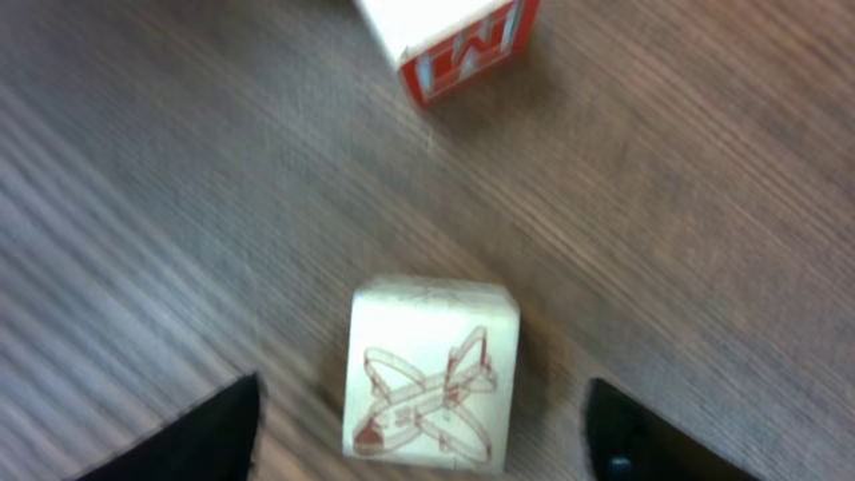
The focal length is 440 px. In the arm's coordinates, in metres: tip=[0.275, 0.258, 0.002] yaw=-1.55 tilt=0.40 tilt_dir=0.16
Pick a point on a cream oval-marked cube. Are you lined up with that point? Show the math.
Cream oval-marked cube: pixel (434, 328)
Where the gripper would land: (422, 398)
Error right in the image ≈ 0.003 m
Error up in the image ≈ 0.020 m
Image right, in the arm's axes = (cos(yaw), sin(yaw)) = (cos(-1.55), sin(-1.55)) = (0.021, -1.000)
Image up, in the arm's axes = (-sin(yaw), cos(yaw)) = (1.000, 0.021)
Move = error right × image right + error up × image up = 0.003 × (0.021, -1.000) + 0.020 × (1.000, 0.021) = (0.020, -0.003) m
Target = tip + move = (0.275, 0.258) + (0.020, -0.003) = (0.295, 0.255) m
Distance to move = √(0.020² + (-0.003)²) = 0.02022 m
Lined up (within 0.02 m)? 0.02022 ≥ 0.02, so no
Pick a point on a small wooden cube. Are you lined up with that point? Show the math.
Small wooden cube: pixel (446, 38)
Where the gripper would land: (422, 398)
Error right in the image ≈ 0.005 m
Error up in the image ≈ 0.071 m
Image right, in the arm's axes = (cos(yaw), sin(yaw)) = (cos(-1.55), sin(-1.55)) = (0.021, -1.000)
Image up, in the arm's axes = (-sin(yaw), cos(yaw)) = (1.000, 0.021)
Move = error right × image right + error up × image up = 0.005 × (0.021, -1.000) + 0.071 × (1.000, 0.021) = (0.071, -0.004) m
Target = tip + move = (0.275, 0.258) + (0.071, -0.004) = (0.346, 0.254) m
Distance to move = √(0.071² + (-0.004)²) = 0.071 m
Lined up (within 0.02 m)? 0.071 ≥ 0.02, so no
